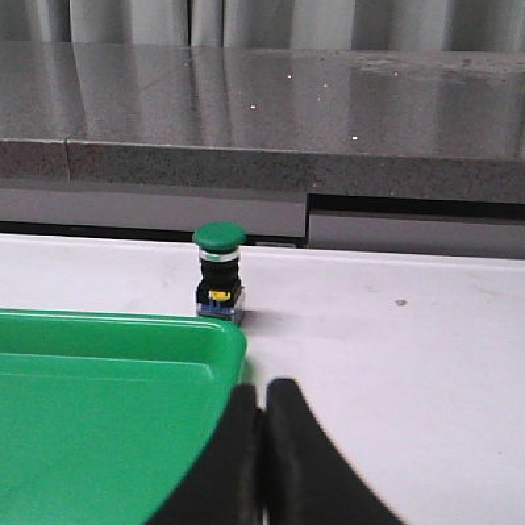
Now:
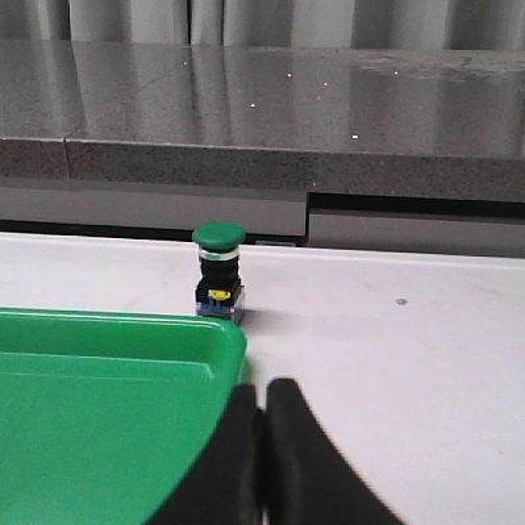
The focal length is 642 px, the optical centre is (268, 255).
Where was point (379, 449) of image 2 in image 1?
[379, 449]
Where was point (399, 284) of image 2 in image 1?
[399, 285]
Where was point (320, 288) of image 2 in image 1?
[320, 289]
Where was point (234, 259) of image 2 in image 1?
[235, 260]
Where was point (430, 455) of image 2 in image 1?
[430, 456]
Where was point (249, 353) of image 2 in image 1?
[249, 354]
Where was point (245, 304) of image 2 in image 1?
[245, 305]
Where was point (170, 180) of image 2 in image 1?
[170, 182]
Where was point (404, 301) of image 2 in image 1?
[404, 302]
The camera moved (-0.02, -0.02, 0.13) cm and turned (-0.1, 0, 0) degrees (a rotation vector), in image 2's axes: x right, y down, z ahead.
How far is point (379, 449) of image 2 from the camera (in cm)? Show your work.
Match in image 1: (379, 449)
Lens distortion: small
Without the rotation = (379, 449) rotated by (0.1, 0, 0) degrees = (379, 448)
Shift in y = 448 − 449 = -1 px, too small to triangulate
Estimated depth ≈ 36.7 cm
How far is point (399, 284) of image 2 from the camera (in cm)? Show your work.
Match in image 1: (399, 285)
Lens distortion: small
Without the rotation = (399, 285) rotated by (0.1, 0, 0) degrees = (399, 284)
Shift in x = 399 − 399 = 0 px, too small to triangulate
Estimated depth ≈ 54.0 cm
